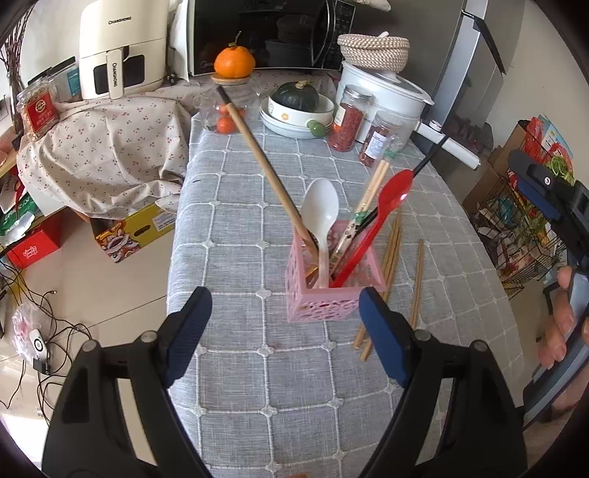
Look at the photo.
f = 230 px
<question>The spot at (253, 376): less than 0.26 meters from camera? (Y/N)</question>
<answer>Y</answer>
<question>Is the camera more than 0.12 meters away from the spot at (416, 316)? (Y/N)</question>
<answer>Y</answer>
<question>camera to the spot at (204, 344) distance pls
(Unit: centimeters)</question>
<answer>21.1 centimeters</answer>
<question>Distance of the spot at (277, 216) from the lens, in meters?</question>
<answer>0.331 meters</answer>
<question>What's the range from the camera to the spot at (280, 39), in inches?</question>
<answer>16.2 inches</answer>
